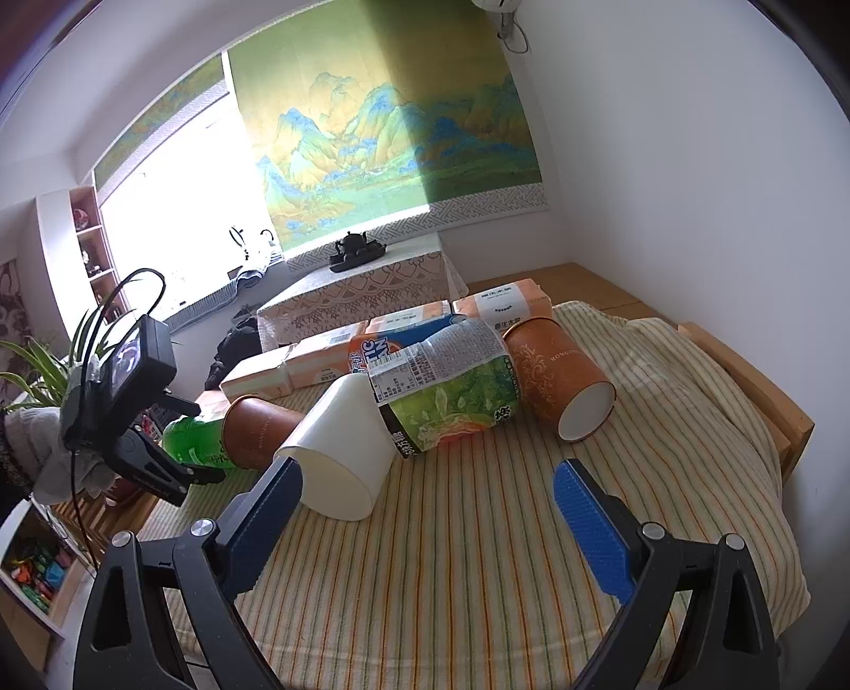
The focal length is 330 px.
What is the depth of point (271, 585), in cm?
17.0
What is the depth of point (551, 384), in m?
0.209
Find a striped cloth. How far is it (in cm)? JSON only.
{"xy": [465, 583], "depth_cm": 15.3}
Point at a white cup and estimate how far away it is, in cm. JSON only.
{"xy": [343, 449], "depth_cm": 18.8}
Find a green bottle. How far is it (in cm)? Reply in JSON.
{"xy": [190, 439], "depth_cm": 26.9}
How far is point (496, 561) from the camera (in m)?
0.160
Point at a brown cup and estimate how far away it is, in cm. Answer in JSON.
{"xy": [568, 391], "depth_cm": 19.8}
